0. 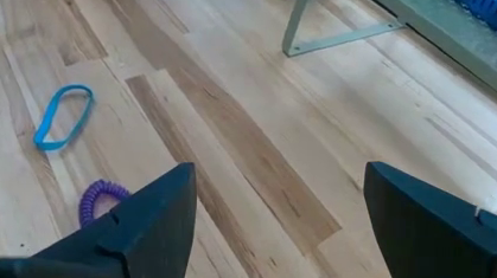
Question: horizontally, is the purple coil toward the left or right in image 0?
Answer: left

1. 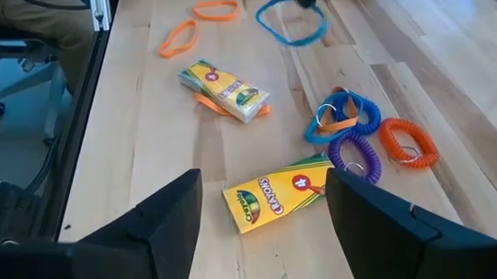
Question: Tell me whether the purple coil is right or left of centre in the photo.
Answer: right

